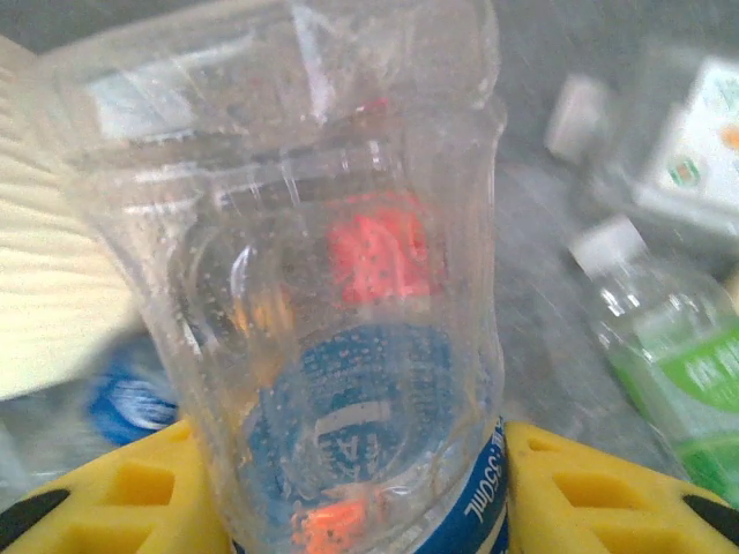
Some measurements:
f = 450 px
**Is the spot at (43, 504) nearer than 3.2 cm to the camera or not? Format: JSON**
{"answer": false}

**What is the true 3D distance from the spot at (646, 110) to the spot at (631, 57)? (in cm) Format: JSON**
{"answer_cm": 7}

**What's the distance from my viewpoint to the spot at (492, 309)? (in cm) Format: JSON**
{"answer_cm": 28}

